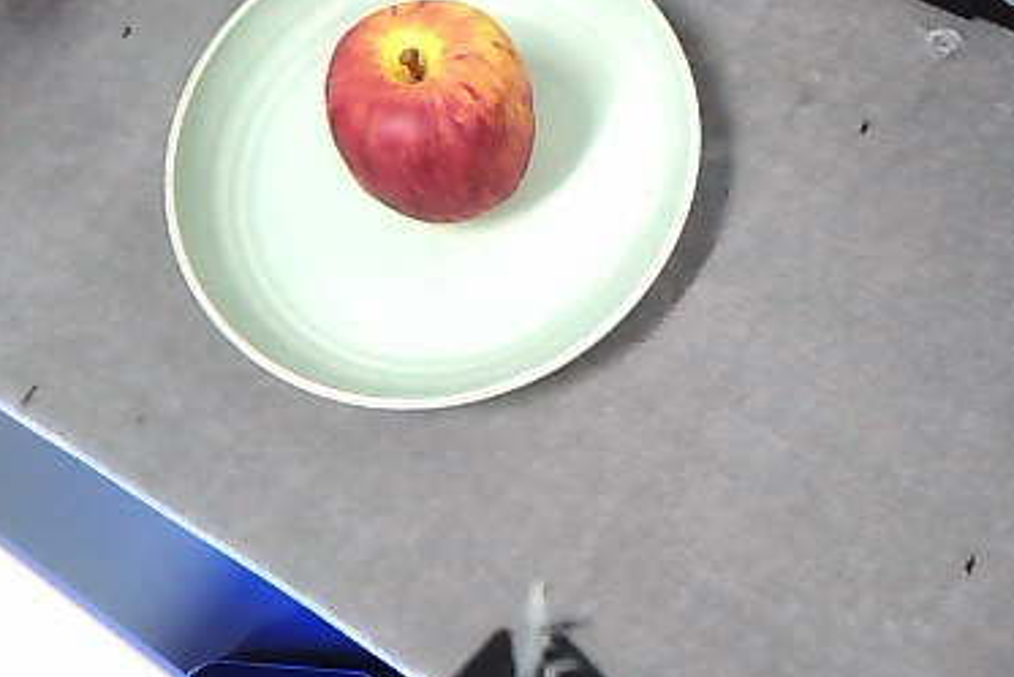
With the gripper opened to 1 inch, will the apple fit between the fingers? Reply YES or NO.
NO
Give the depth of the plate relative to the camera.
17.8 inches
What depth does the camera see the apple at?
15.7 inches
